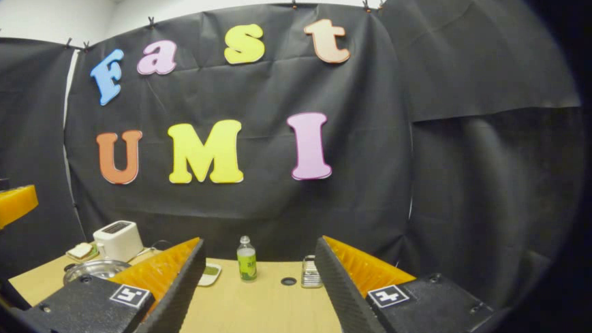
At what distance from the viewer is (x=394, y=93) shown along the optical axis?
0.899m

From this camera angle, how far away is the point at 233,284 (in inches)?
25.68

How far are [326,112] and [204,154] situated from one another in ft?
1.924

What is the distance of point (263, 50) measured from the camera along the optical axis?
906 mm

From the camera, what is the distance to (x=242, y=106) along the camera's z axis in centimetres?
93.0

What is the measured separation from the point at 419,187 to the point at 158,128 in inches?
48.68

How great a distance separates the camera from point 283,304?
1.810 ft

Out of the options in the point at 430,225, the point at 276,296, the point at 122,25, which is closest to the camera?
the point at 276,296

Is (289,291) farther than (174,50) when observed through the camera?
No

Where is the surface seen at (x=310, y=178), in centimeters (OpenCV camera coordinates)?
(6.5, 5.9, 93.5)

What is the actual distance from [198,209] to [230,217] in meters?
0.159

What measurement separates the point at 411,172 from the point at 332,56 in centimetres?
70.6

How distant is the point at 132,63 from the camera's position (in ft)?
2.745

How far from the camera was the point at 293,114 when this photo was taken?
922 mm

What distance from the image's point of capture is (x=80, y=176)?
816 mm

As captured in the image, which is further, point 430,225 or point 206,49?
point 206,49

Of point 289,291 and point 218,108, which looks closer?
point 289,291

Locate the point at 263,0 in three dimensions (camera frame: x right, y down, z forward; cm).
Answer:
(-12.4, -105.5, 88.3)

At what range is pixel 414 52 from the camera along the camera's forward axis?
0.739 meters

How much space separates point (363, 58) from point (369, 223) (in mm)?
863

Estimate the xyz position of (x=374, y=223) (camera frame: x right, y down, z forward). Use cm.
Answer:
(37.0, 29.8, 94.2)

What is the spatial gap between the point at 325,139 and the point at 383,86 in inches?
16.20

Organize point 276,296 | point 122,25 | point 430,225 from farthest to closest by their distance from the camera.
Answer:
point 122,25, point 430,225, point 276,296
